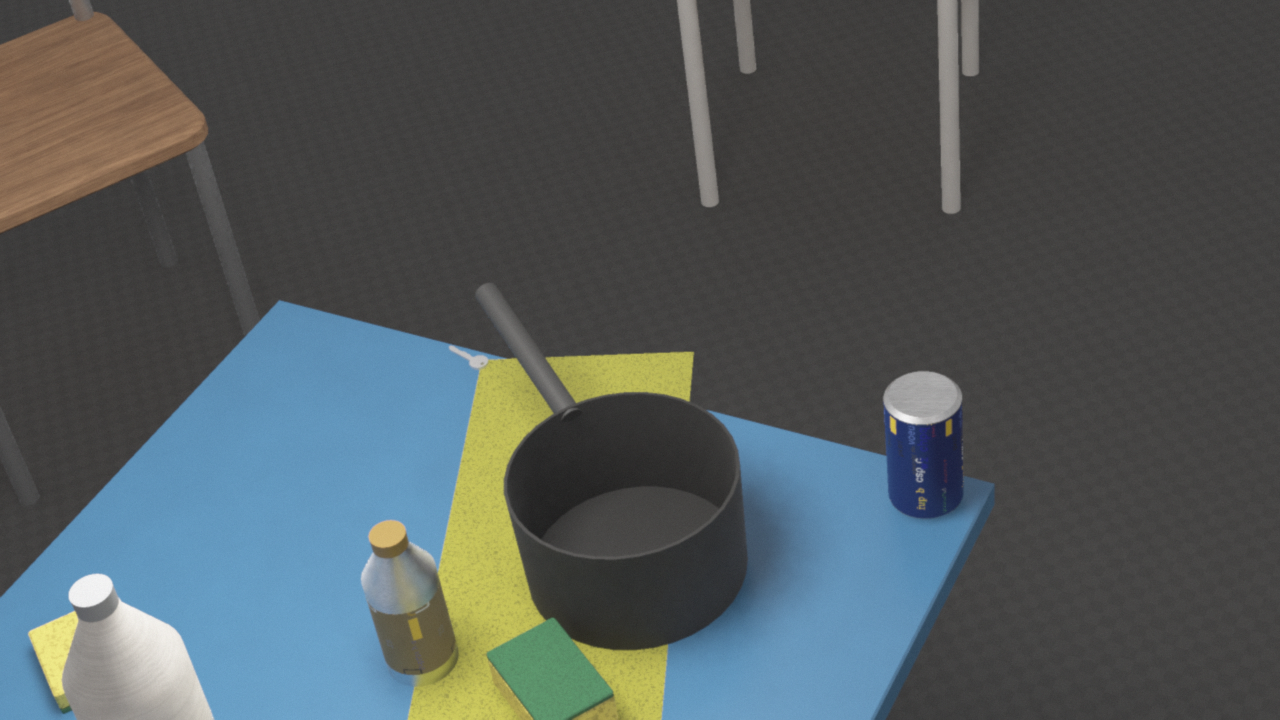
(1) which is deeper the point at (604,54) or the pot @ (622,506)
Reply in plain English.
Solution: Probably the point at (604,54).
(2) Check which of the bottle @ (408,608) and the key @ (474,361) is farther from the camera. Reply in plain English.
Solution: The key.
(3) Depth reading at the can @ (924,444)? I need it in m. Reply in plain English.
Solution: Looks like 1.69 meters.
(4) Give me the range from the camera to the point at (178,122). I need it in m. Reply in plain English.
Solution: It's roughly 2.68 meters from the lens.
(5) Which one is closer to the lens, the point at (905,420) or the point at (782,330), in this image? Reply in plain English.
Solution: The nearer one is the point at (905,420).
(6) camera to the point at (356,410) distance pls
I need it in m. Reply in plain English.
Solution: It's roughly 1.96 meters from the lens.
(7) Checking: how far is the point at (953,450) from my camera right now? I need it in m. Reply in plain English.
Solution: Its depth is about 1.71 meters.
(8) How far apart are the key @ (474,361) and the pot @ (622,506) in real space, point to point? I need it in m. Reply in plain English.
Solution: My estimate is 0.27 meters.
